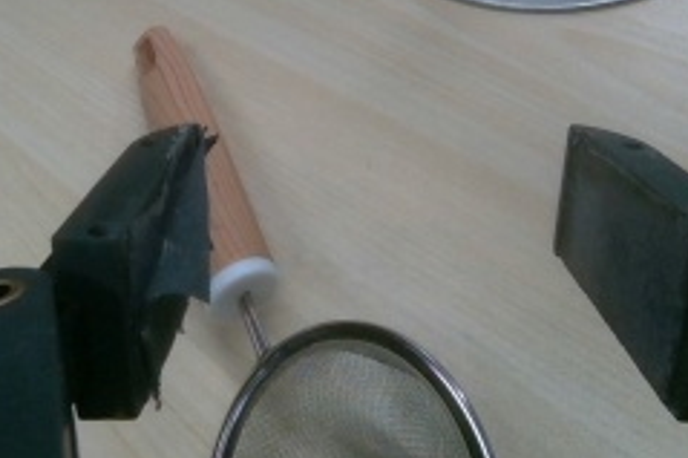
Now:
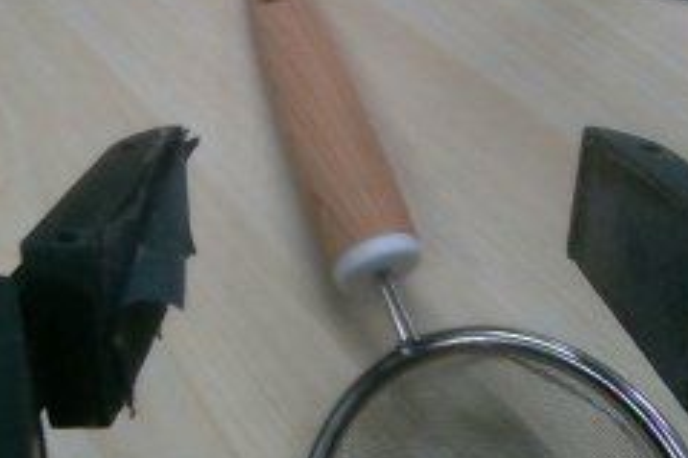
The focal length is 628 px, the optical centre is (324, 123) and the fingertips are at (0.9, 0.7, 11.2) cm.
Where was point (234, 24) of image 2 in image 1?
[134, 93]
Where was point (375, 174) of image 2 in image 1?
[239, 208]
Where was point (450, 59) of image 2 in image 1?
[331, 93]
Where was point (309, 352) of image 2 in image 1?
[193, 382]
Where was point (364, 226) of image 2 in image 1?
[233, 249]
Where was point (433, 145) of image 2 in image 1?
[317, 172]
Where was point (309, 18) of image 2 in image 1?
[191, 77]
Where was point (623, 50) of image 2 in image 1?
[484, 64]
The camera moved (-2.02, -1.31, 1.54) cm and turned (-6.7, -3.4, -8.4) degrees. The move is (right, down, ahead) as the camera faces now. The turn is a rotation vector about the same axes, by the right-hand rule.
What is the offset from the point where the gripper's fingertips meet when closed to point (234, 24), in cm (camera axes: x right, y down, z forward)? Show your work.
In image 1: (134, 93)
Lens distortion: small
With the camera's turn undone = (134, 93) rotated by (6.7, 3.4, 8.4) degrees = (183, -5)
Disparity in x = 183 − 234 = -51 px
Pixels from centre = 183 − 324 = -141 px
Depth = (focal length × move right − pixels from centre × move ahead) / disparity = (628 × (-2.02) − (-141) × 1.54) / (-51) = (-1268.56 − (-217.14)) / (-51) = -1051.42 / (-51) = 20.6 cm
Right of the camera = (x − centre x) × depth / focal length = (234 − 324) × 20.6 / 628 = -3.0 cm
Down from the camera = (y − centre y) × depth / focal length = (24 − 123) × 20.6 / 628 = -3.2 cm
Offset = (right, down, depth) − fingertips = (-3.0, -3.2, 20.6) − (0.9, 0.7, 11.2) = (-3.9, -3.9, 9.4) cm
Between the fingers? no
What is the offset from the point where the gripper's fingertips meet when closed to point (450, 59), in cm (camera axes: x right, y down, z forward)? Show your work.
In image 1: (331, 93)
Lens distortion: small
With the camera's turn undone = (331, 93) rotated by (6.7, 3.4, 8.4) degrees = (378, 23)
Disparity in x = 378 − 450 = -72 px
Pixels from centre = 378 − 324 = 54 px
Depth = (focal length × move right − pixels from centre × move ahead) / disparity = (628 × (-2.02) − 54 × 1.54) / (-72) = (-1268.56 − 83.16) / (-72) = -1351.72 / (-72) = 18.8 cm
Right of the camera = (x − centre x) × depth / focal length = (450 − 324) × 18.8 / 628 = 3.8 cm
Down from the camera = (y − centre y) × depth / focal length = (59 − 123) × 18.8 / 628 = -1.9 cm
Offset = (right, down, depth) − fingertips = (3.8, -1.9, 18.8) − (0.9, 0.7, 11.2) = (2.9, -2.6, 7.6) cm
Between the fingers? no
